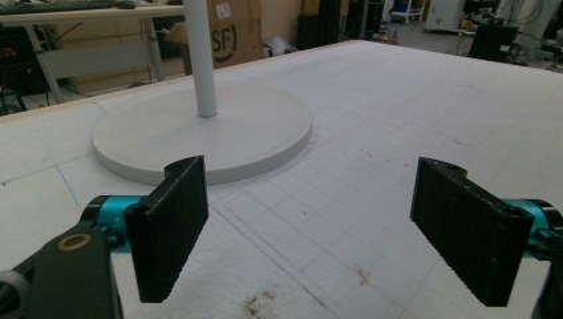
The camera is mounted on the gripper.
For this image, determine the depth of point (121, 282).
I'd say 13.6cm.
Work out how far point (446, 274) is from the camera's viewpoint.
That's 15.1cm.
How far back from the lens is point (169, 103)?
Around 32.1cm.
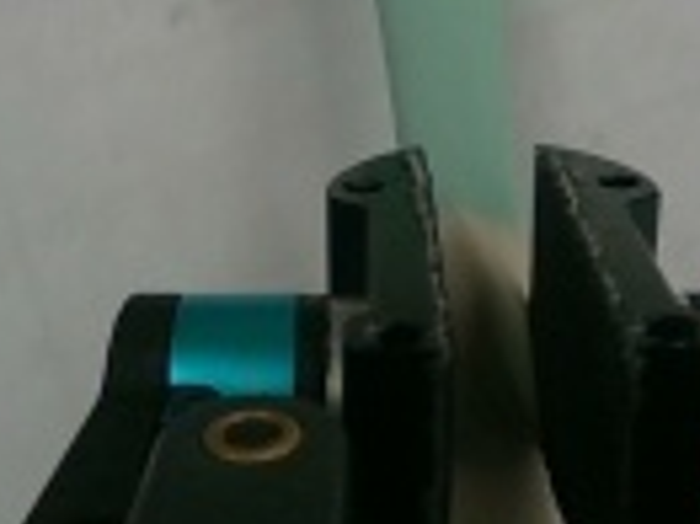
For this image, determine the depth of point (558, 275).
I'd say 9.6cm.
Work out how far point (611, 211) is from the camera's viewpoint.
That's 9.3cm.
How far back from the lens is point (408, 248)?
Around 8.7cm.
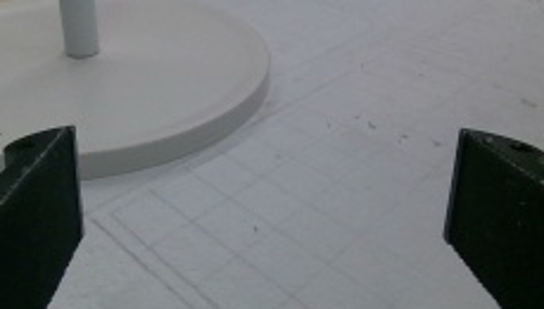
For this image, determine the depth of point (469, 43).
I'd say 35.3cm.
Work out how far point (319, 295) is from the camera's viewpoint.
That's 16.8cm.
How far back from the lens is point (148, 241)?
Around 18.1cm.
